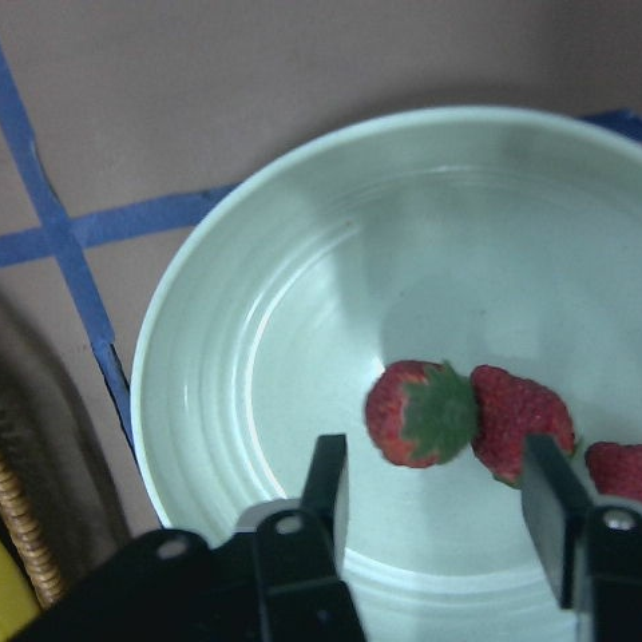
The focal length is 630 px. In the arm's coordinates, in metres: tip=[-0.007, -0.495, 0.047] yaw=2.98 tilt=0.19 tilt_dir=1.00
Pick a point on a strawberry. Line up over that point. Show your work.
Strawberry: at (421, 407)
Where the gripper would land: (438, 427)
Error right in the image ≈ -0.005 m
Error up in the image ≈ 0.005 m
Image right, in the arm's axes = (cos(yaw), sin(yaw)) = (cos(2.98), sin(2.98)) = (-0.987, 0.161)
Image up, in the arm's axes = (-sin(yaw), cos(yaw)) = (-0.161, -0.987)
Move = error right × image right + error up × image up = -0.005 × (-0.987, 0.161) + 0.005 × (-0.161, -0.987) = (0.004, -0.006) m
New position = tip + move = (-0.007, -0.495) + (0.004, -0.006) = (-0.003, -0.501) m
Length of the move = √(0.004² + (-0.006)²) = 0.007 m
Lined up before the move (within 0.02 m)? 0.007 < 0.02, so yes
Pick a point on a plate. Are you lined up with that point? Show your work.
Plate: at (524, 241)
Where the gripper would land: (438, 427)
Error right in the image ≈ 0.024 m
Error up in the image ≈ 0.048 m
Image right, in the arm's axes = (cos(yaw), sin(yaw)) = (cos(2.98), sin(2.98)) = (-0.987, 0.161)
Image up, in the arm's axes = (-sin(yaw), cos(yaw)) = (-0.161, -0.987)
Move = error right × image right + error up × image up = 0.024 × (-0.987, 0.161) + 0.048 × (-0.161, -0.987) = (-0.031, -0.044) m
New position = tip + move = (-0.007, -0.495) + (-0.031, -0.044) = (-0.038, -0.539) m
Length of the move = √((-0.031)² + (-0.044)²) = 0.054 m
Lined up (within 0.02 m)? 0.054 ≥ 0.02, so no
